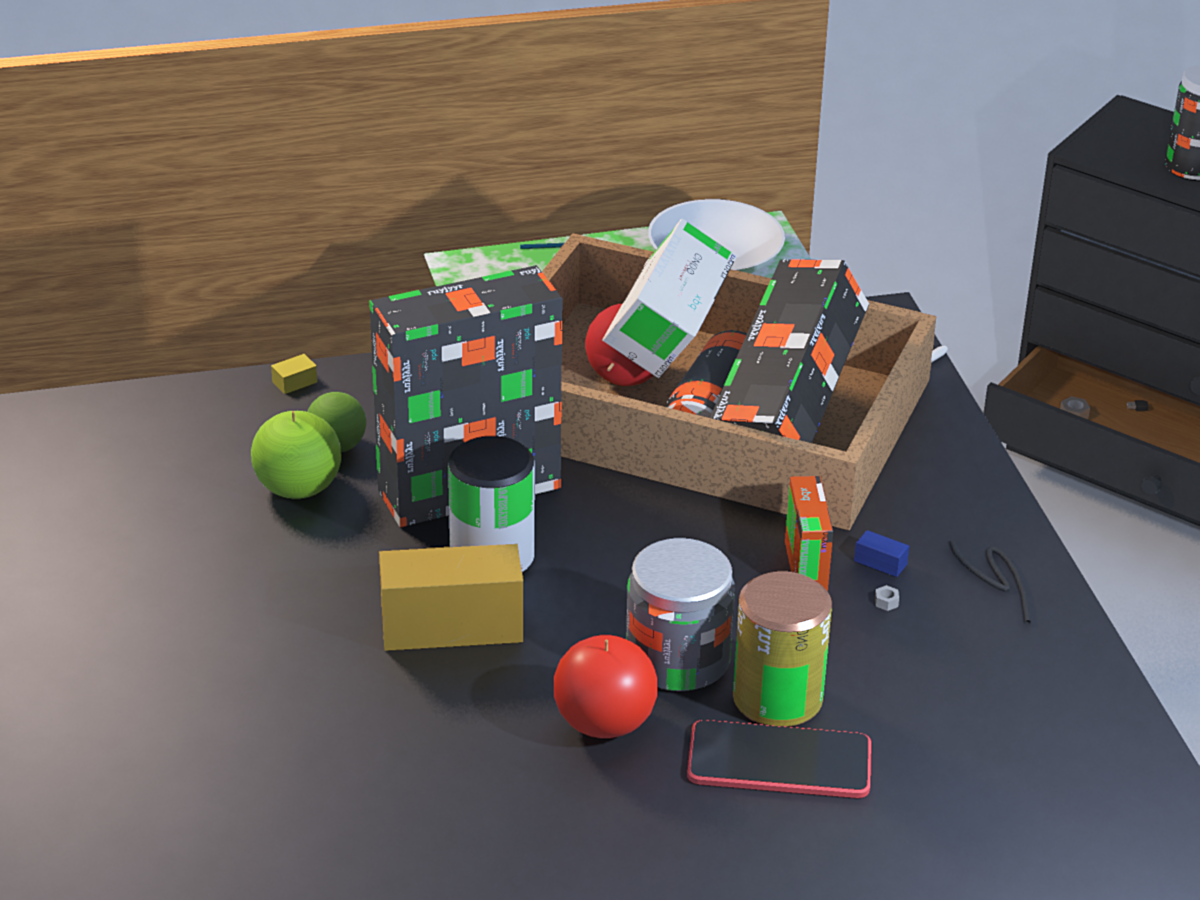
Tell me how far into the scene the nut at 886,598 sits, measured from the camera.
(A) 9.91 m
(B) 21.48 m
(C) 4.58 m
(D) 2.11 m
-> D
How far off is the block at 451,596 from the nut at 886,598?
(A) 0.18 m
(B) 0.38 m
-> B
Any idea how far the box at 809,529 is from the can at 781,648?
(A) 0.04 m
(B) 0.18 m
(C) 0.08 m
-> B
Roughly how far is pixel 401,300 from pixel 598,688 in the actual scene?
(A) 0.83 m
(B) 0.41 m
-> B
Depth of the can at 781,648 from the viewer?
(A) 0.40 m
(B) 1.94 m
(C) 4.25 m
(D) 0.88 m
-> B
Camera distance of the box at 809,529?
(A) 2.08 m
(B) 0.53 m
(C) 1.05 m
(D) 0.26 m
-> A
